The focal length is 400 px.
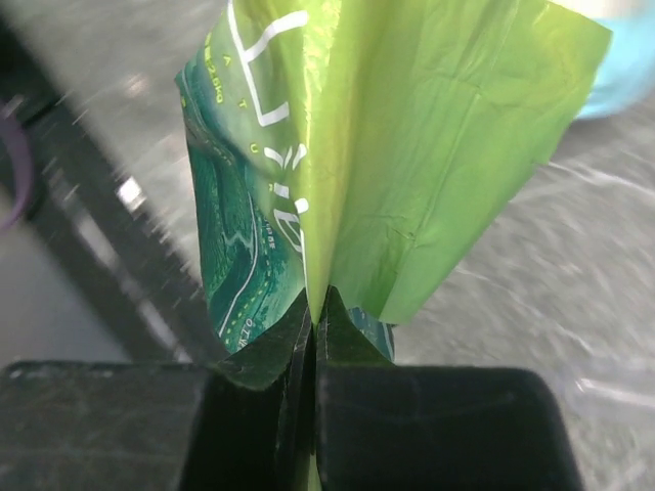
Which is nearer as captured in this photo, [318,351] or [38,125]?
[318,351]

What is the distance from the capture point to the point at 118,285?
0.43 meters

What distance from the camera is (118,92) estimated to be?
415mm

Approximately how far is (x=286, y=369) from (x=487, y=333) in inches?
16.91

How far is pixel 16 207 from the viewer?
418 millimetres

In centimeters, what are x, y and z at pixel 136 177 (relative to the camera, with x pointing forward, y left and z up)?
(42.5, 21.1, 7.0)

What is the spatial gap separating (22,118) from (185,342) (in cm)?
28.8

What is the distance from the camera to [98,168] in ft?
1.38

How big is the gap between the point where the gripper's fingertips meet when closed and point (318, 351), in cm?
6.3

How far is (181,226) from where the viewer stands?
0.43m

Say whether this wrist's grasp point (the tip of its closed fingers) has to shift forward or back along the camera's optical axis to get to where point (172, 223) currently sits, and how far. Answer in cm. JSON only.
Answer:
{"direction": "forward", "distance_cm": 28.2}

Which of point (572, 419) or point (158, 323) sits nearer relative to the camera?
point (158, 323)

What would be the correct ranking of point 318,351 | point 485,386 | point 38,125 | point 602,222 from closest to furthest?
1. point 485,386
2. point 318,351
3. point 38,125
4. point 602,222

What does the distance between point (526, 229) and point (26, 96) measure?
0.55m

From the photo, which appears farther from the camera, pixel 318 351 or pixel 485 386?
pixel 318 351

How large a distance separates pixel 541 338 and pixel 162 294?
1.408ft

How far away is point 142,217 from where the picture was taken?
0.43 metres

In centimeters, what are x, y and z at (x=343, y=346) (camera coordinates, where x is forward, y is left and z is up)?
(8.9, -0.2, -2.3)

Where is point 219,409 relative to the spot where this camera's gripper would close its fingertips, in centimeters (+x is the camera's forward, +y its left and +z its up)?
(-11.2, 0.5, 0.3)

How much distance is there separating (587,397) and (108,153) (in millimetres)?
604

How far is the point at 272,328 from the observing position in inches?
3.95

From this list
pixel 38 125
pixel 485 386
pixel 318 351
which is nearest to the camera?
pixel 485 386

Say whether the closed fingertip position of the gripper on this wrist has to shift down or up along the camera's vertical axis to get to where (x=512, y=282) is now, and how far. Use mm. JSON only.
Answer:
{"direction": "down", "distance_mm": 26}

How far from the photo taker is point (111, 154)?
0.42 m

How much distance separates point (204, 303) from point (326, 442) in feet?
1.43

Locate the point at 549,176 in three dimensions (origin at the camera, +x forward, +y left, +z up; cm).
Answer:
(43.8, -23.4, 7.3)

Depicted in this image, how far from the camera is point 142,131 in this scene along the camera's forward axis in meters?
0.42
